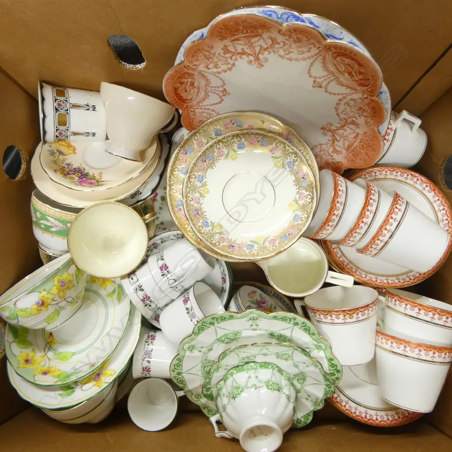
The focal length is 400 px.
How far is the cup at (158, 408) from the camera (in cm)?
47.3
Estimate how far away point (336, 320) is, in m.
0.412
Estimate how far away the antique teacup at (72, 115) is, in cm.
46.9
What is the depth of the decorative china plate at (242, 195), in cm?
43.7
